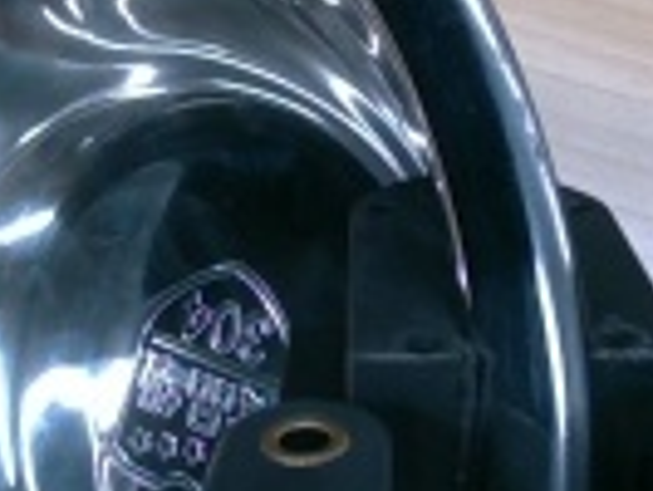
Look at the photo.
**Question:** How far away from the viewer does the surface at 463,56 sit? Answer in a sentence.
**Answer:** In this image, the depth of the surface at 463,56 is roughly 79 millimetres.

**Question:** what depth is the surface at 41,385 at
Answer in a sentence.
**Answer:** From the lens, the surface at 41,385 is about 167 millimetres away.

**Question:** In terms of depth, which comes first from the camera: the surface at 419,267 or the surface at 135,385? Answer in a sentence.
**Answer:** Checking the surface at 419,267 against the surface at 135,385, the one with less depth is the surface at 419,267.

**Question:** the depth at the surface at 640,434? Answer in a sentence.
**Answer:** The surface at 640,434 sits 76 millimetres from the camera.

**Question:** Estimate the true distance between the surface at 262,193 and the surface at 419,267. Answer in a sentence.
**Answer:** The estimated distance from the surface at 419,267 to the surface at 262,193 is 63 millimetres.

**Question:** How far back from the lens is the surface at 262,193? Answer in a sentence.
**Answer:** Looking through the camera, the surface at 262,193 is about 147 millimetres away.

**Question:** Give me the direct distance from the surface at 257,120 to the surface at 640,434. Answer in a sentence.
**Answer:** The surface at 257,120 and the surface at 640,434 sit about 84 millimetres from each other.

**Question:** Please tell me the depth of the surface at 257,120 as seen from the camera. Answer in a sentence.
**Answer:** Seen from the camera, the surface at 257,120 lies at a depth of 147 millimetres.

